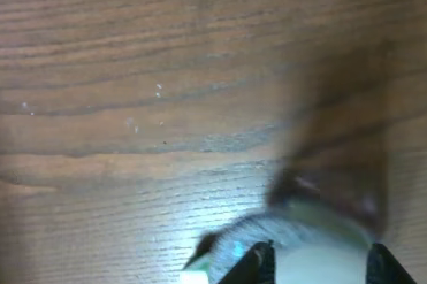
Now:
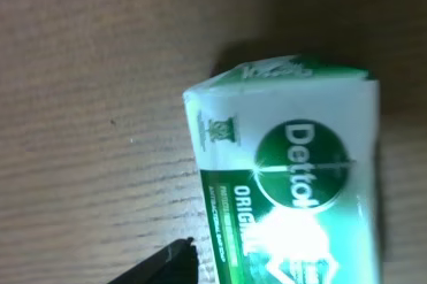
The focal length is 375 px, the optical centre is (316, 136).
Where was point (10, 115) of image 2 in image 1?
[76, 269]
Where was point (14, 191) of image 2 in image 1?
out of view
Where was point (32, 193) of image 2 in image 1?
out of view
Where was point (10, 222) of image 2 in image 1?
out of view
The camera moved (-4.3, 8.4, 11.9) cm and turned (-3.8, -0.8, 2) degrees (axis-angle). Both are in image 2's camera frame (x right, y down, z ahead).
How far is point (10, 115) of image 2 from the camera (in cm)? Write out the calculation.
Match in image 1: (76, 269)
Lens distortion: small
Without the rotation = (76, 269) rotated by (3.8, 0.8, -2) degrees = (93, 248)
Shift in y = 248 - 115 = 133 px
Pixels from centre = 248 - 136 = 112 px
Depth = (focal length * move down - pixels from centre * move ahead) / shift = (375 * 8.4 - 112 * 11.9) / 133 = (3150 - 1332.8) / 133 = 1817.2 / 133 = 13.7 cm
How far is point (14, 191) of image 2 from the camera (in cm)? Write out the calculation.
Match in image 1: out of view, so can't triangulate
Depth by eye ~ 13.8 cm
